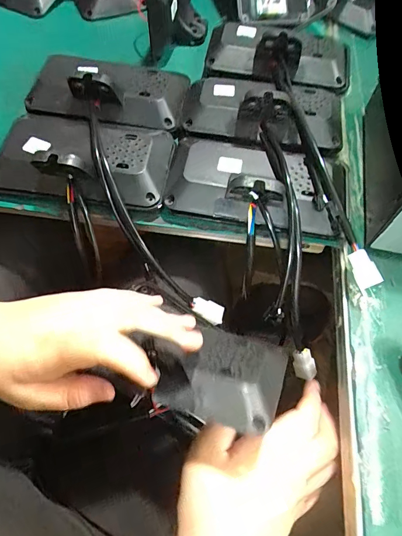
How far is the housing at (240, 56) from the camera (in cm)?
39.6
